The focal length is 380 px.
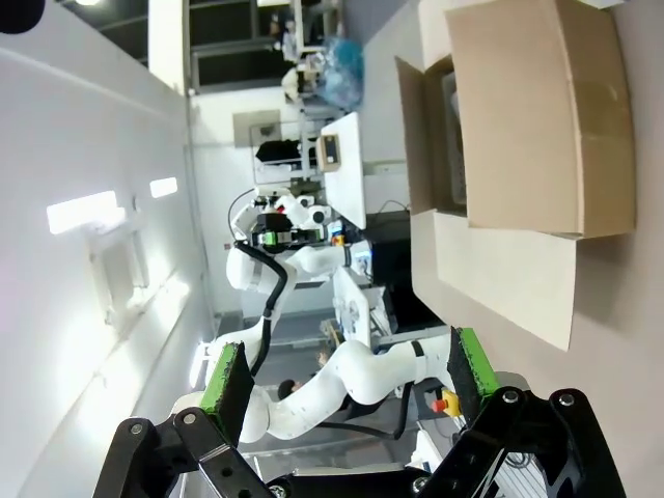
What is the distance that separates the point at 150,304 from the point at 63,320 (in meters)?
1.537

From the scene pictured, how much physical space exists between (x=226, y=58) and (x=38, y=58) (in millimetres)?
4656

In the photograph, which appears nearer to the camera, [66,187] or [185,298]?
[66,187]

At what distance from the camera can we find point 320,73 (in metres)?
4.428

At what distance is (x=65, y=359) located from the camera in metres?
1.815

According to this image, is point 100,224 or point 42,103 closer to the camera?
point 42,103

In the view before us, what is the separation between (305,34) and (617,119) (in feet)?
18.174

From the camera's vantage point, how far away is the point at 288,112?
600.1 cm

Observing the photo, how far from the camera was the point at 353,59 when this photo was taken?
385.7 centimetres

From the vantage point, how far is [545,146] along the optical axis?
1.044 ft

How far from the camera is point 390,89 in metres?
3.253

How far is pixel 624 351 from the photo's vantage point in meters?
0.350

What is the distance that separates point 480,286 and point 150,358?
341.5cm

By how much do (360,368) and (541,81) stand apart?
753 mm

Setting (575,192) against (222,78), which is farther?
(222,78)

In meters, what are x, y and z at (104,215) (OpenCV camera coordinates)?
(-1.824, -0.333, 2.631)

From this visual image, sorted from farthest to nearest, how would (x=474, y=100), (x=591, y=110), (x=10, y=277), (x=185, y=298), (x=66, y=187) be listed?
(x=185, y=298), (x=66, y=187), (x=10, y=277), (x=474, y=100), (x=591, y=110)

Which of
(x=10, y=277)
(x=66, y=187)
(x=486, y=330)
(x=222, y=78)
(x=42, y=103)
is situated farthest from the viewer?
(x=222, y=78)

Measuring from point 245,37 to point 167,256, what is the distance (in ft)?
13.343

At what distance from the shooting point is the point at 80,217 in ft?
7.303

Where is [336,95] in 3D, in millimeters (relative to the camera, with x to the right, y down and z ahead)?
(43, -1909, 4221)

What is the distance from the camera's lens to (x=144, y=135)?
369.7 cm

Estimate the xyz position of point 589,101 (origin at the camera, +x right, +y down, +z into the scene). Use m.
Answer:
(0.243, -0.148, 0.279)
